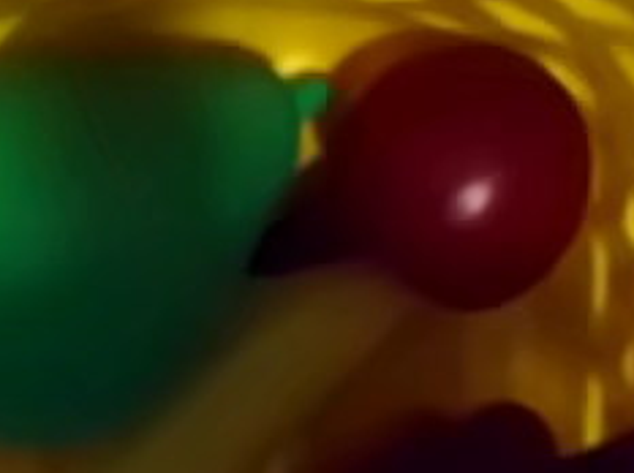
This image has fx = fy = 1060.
**Which edge should a side-to-side scan start from, right or left, if the small red fruit near column 472, row 167 is meant to come after the pear near column 53, row 226?**
left

**Does a leftward nudge carry the pear near column 53, row 226 away from the centre or toward the centre of the image?**
away from the centre

**After a horizontal flip (left swapped with right), which half of the image would the small red fruit near column 472, row 167 be in, left or right?**
left

